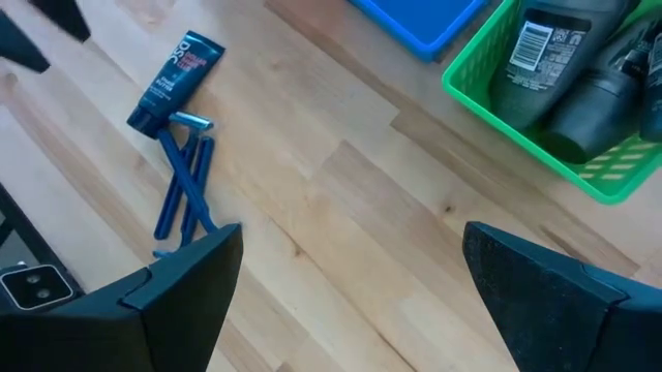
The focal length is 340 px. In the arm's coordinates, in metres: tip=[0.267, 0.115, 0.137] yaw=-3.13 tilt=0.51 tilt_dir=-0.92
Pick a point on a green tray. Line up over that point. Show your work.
Green tray: pixel (607, 177)
Going straight down, the gripper lands at: (407, 219)
Error right in the picture ≈ 0.113 m
Error up in the picture ≈ 0.028 m
Picture right, in the arm's axes = (cos(yaw), sin(yaw)) = (cos(-3.13), sin(-3.13)) = (-1.000, -0.012)
Picture up, in the arm's axes = (-sin(yaw), cos(yaw)) = (0.012, -1.000)
Move = error right × picture right + error up × picture up = 0.113 × (-1.000, -0.012) + 0.028 × (0.012, -1.000) = (-0.113, -0.029) m
New position = tip + move = (0.267, 0.115) + (-0.113, -0.029) = (0.154, 0.086) m
Distance to move = √((-0.113)² + (-0.029)²) = 0.117 m
Lined up already (within 0.02 m)? 0.117 ≥ 0.02, so no
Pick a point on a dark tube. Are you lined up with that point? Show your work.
Dark tube: pixel (197, 55)
Going straight down, the gripper lands at: (407, 219)
Error right in the picture ≈ -0.181 m
Error up in the picture ≈ 0.142 m
Picture right, in the arm's axes = (cos(yaw), sin(yaw)) = (cos(-3.13), sin(-3.13)) = (-1.000, -0.012)
Picture up, in the arm's axes = (-sin(yaw), cos(yaw)) = (0.012, -1.000)
Move = error right × picture right + error up × picture up = -0.181 × (-1.000, -0.012) + 0.142 × (0.012, -1.000) = (0.183, -0.140) m
New position = tip + move = (0.267, 0.115) + (0.183, -0.140) = (0.450, -0.025) m
Distance to move = √(0.183² + (-0.140)²) = 0.230 m
Lined up (within 0.02 m)? 0.230 ≥ 0.02, so no
